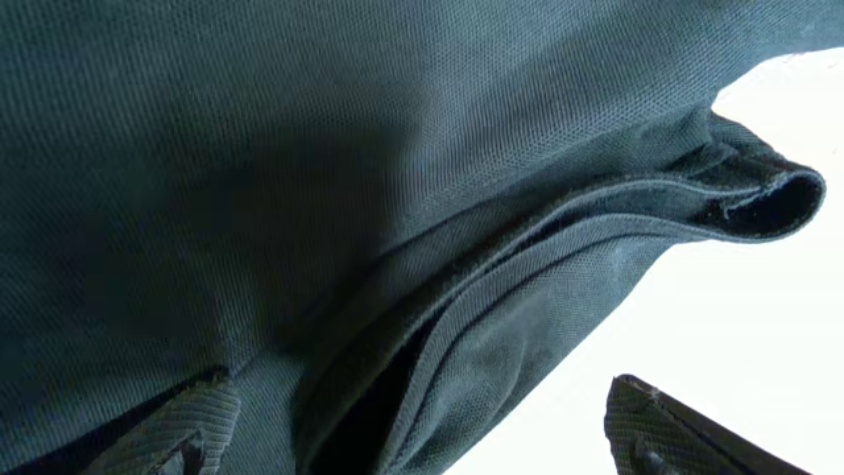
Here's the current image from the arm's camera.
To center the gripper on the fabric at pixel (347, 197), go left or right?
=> left
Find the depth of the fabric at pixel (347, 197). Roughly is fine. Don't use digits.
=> nine centimetres
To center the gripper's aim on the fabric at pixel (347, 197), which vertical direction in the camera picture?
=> up
